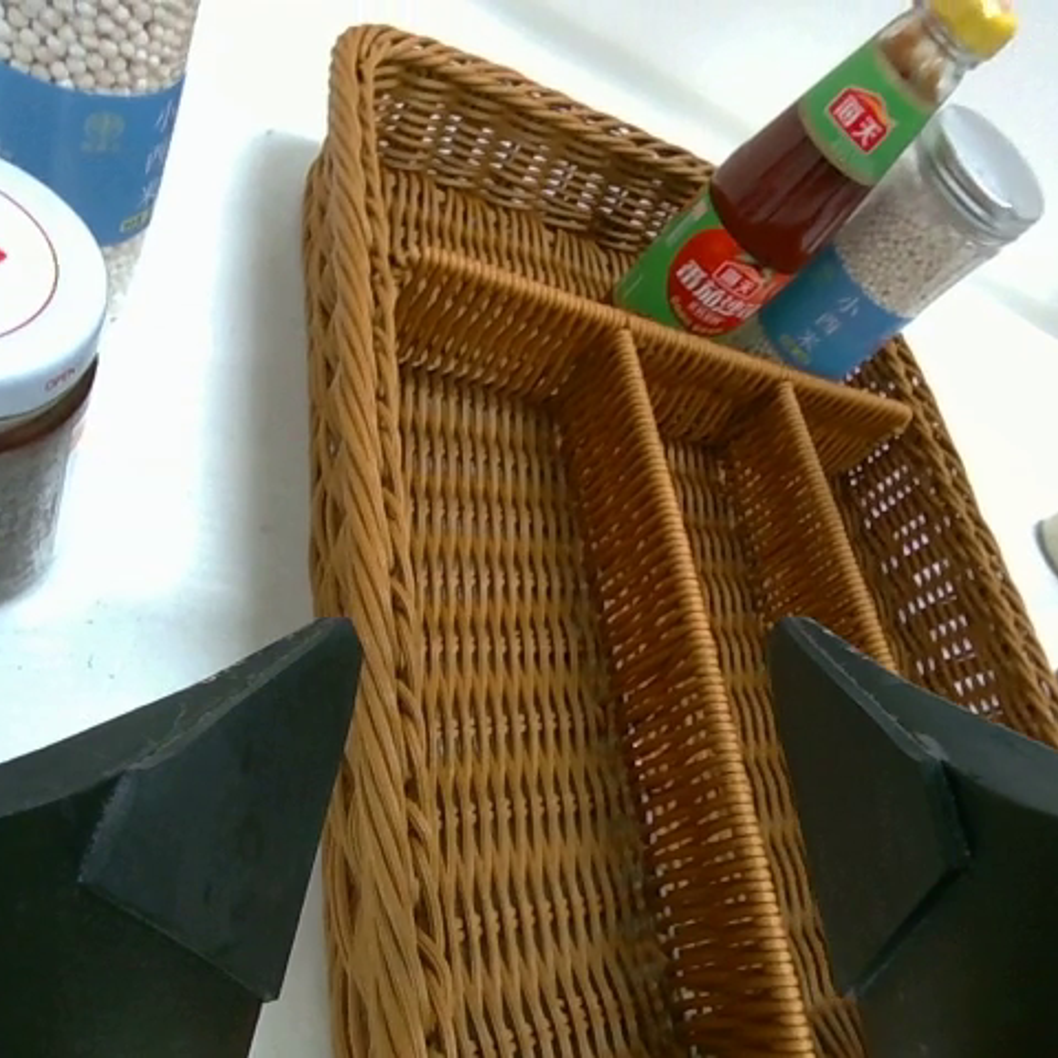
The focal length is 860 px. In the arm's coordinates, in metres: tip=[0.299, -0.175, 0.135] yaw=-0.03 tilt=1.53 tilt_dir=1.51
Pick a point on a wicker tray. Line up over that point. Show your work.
Wicker tray: pixel (576, 505)
Where the gripper would land: (414, 756)
Error right in the picture: about 0.067 m
Error up in the picture: about 0.129 m
Picture right, in the arm's axes = (cos(yaw), sin(yaw)) = (cos(-0.03), sin(-0.03)) = (1.000, -0.030)
Picture up, in the arm's axes = (-sin(yaw), cos(yaw)) = (0.030, 1.000)
Move = error right * picture right + error up * picture up = 0.067 * (1.000, -0.030) + 0.129 * (0.030, 1.000) = (0.071, 0.127) m
Goal = tip + move = (0.299, -0.175) + (0.071, 0.127) = (0.370, -0.048) m
Length of the move = sqrt(0.071^2 + 0.127^2) = 0.145 m
Already lined up (within 0.02 m)? 0.145 >= 0.02, so no
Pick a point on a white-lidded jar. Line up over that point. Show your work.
White-lidded jar: pixel (3, 287)
Where the gripper would land: (414, 756)
Error right in the picture: about -0.104 m
Error up in the picture: about 0.053 m
Picture right, in the arm's axes = (cos(yaw), sin(yaw)) = (cos(-0.03), sin(-0.03)) = (1.000, -0.030)
Picture up, in the arm's axes = (-sin(yaw), cos(yaw)) = (0.030, 1.000)
Move = error right * picture right + error up * picture up = -0.104 * (1.000, -0.030) + 0.053 * (0.030, 1.000) = (-0.102, 0.056) m
Goal = tip + move = (0.299, -0.175) + (-0.102, 0.056) = (0.197, -0.119) m
Length of the move = sqrt((-0.102)^2 + 0.056^2) = 0.116 m
Already lined up (within 0.02 m)? 0.116 >= 0.02, so no
